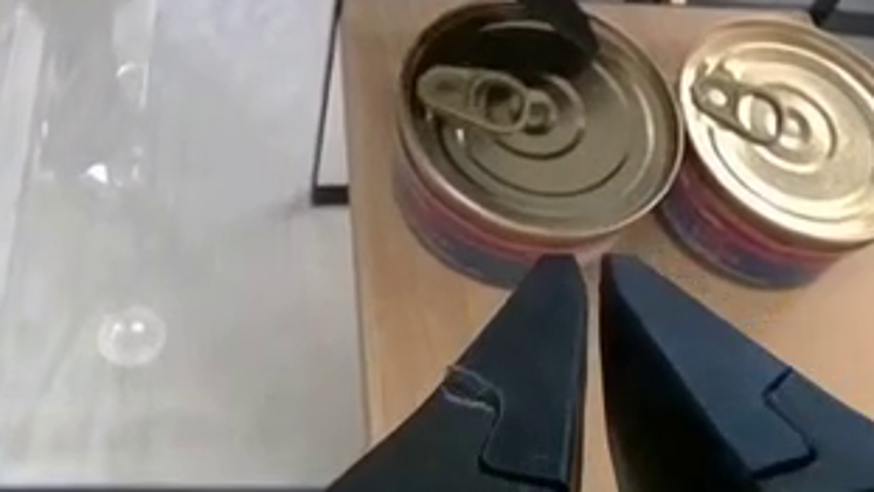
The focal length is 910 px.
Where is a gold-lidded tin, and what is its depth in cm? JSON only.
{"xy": [802, 175], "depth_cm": 27.8}
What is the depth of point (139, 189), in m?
0.431
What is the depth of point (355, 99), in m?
0.313
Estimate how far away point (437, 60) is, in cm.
27.4
